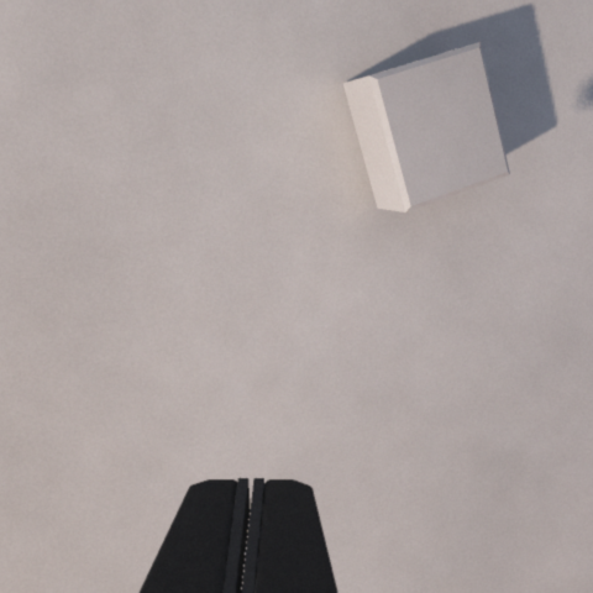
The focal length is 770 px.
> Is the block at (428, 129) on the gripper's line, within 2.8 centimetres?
No
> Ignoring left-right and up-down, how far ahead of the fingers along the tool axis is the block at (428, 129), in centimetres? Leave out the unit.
10.9
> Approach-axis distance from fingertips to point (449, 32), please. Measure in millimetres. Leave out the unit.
143
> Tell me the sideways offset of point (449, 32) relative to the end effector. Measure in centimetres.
right by 4.6
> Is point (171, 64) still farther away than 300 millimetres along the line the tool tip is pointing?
No
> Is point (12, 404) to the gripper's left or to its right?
left
